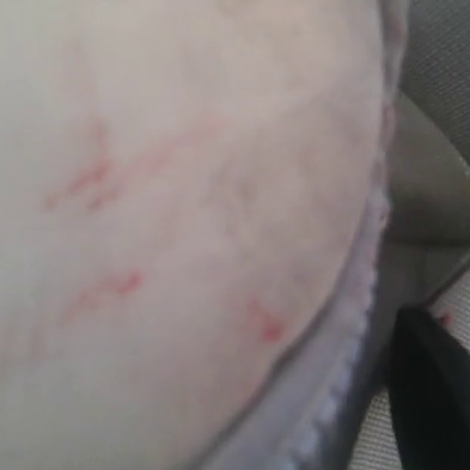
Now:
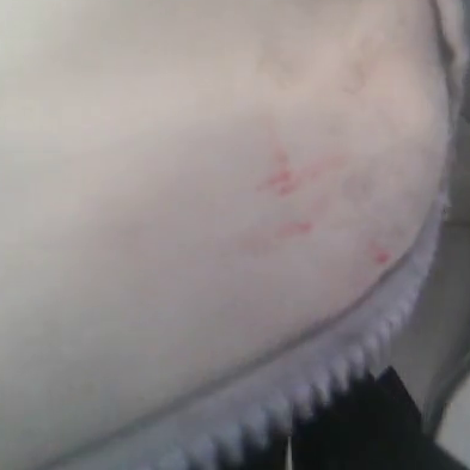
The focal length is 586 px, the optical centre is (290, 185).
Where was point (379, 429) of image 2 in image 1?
on the gripper
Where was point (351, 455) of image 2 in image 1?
on the gripper
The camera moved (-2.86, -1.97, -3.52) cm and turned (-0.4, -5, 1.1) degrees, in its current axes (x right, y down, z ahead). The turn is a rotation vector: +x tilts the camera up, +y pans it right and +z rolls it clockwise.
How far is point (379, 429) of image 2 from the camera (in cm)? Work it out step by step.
Same point in image 1: it moves with the camera, so can't triangulate
Estimated depth ≈ 7.4 cm
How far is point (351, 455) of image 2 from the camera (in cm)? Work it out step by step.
Same point in image 1: it moves with the camera, so can't triangulate
Estimated depth ≈ 6.8 cm
